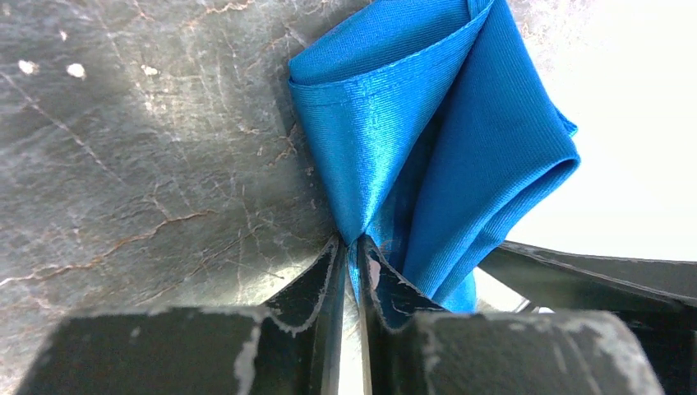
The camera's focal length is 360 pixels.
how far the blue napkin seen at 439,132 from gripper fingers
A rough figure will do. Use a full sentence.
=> The straight-line distance between the gripper tips and the blue napkin seen at 439,132 is 0.06 m.
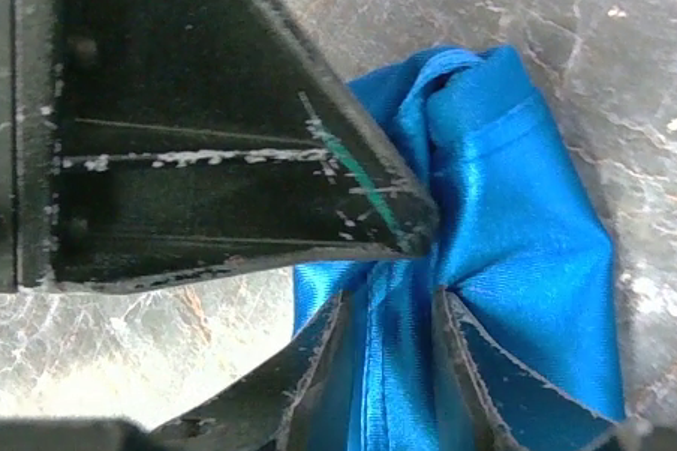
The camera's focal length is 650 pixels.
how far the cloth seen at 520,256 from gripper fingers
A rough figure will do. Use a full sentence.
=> The straight-line distance between the gripper tips and the cloth seen at 520,256 is 0.03 m.
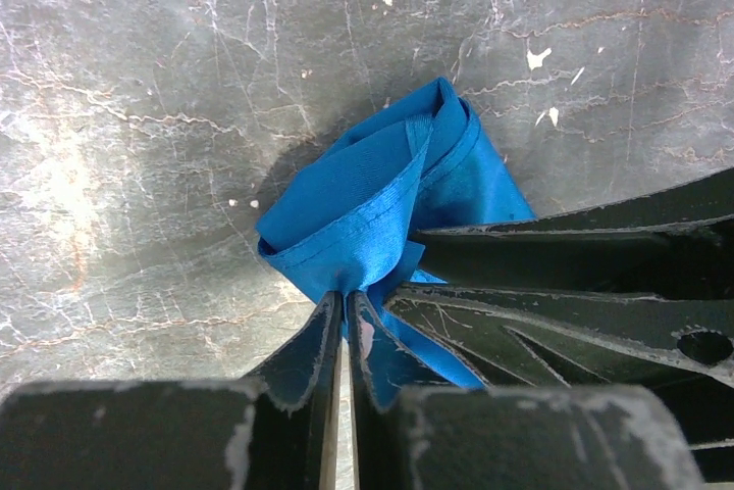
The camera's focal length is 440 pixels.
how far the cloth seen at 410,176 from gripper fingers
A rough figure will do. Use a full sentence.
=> The straight-line distance between the gripper tips and the cloth seen at 410,176 is 0.05 m.
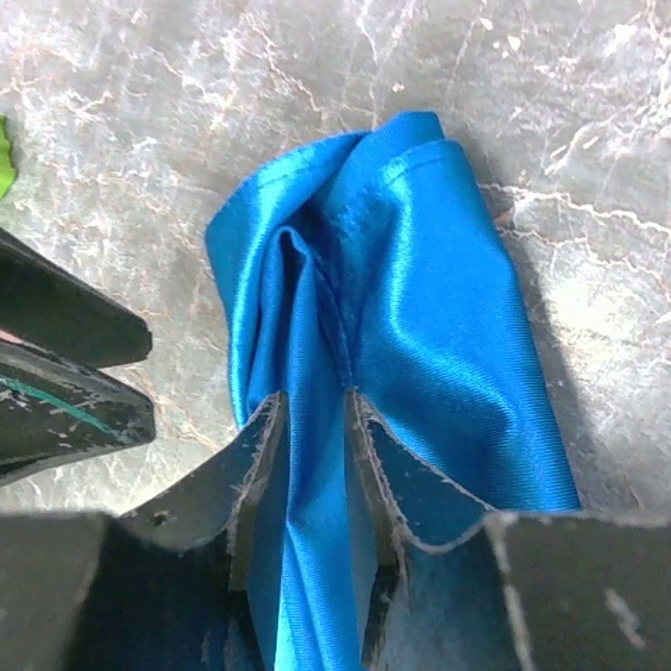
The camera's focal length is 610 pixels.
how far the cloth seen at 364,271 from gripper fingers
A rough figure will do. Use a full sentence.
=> The straight-line distance between the gripper tips and the cloth seen at 364,271 is 0.04 m.
